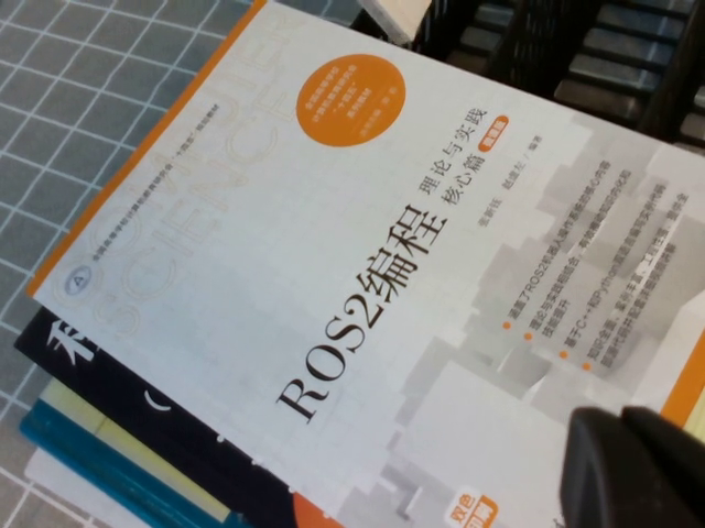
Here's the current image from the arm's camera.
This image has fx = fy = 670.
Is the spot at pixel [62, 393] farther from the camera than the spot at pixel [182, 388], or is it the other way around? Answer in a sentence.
The spot at pixel [62, 393] lies farther out.
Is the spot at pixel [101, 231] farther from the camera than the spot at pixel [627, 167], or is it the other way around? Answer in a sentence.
The spot at pixel [101, 231] lies farther out.
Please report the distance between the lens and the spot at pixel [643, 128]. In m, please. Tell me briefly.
0.310 metres.
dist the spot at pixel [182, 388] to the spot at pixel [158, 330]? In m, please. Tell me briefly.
Estimated: 0.030 metres.
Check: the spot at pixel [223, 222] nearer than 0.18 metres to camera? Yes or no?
No
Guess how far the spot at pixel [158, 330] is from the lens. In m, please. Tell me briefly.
Looks like 0.285 metres.
